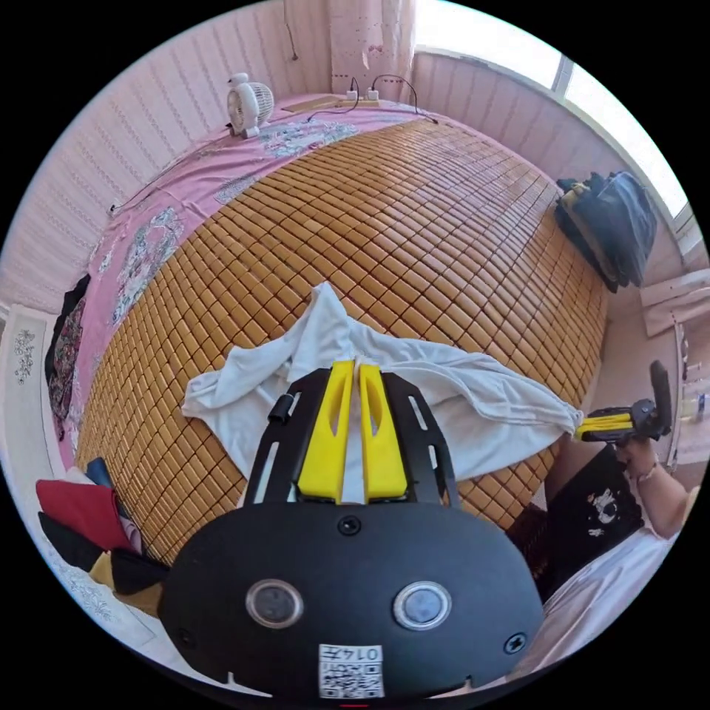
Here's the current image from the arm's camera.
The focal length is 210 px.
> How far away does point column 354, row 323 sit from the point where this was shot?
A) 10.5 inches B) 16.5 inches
A
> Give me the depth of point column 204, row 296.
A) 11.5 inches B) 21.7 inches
A
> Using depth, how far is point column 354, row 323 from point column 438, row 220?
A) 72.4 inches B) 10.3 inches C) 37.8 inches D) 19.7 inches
B
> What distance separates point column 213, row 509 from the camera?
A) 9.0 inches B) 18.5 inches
A
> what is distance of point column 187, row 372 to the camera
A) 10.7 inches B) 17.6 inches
A
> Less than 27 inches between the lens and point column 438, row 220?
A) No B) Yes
B
